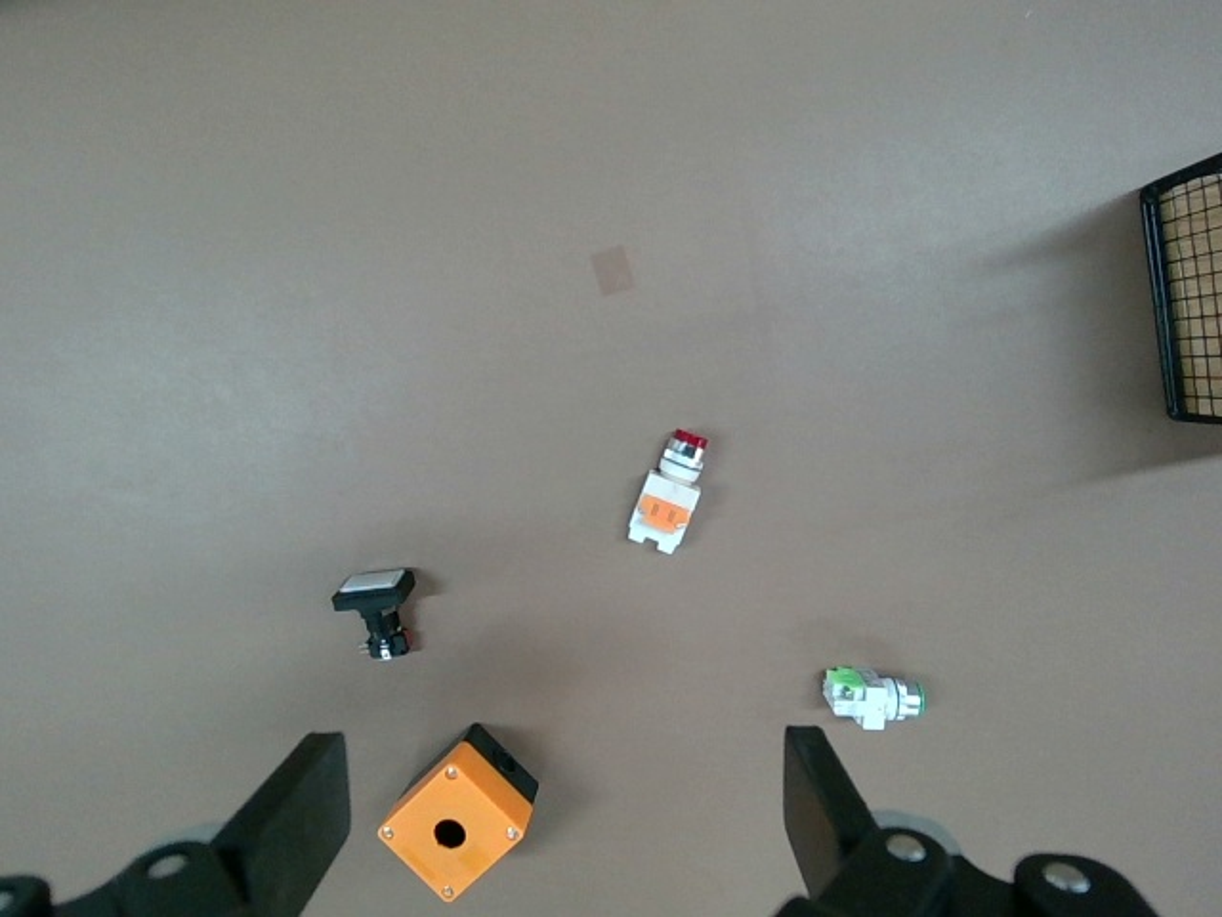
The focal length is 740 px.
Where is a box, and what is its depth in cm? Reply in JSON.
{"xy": [457, 814], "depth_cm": 49.4}
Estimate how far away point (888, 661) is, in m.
0.527
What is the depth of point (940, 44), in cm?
47.4
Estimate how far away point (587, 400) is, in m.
0.517
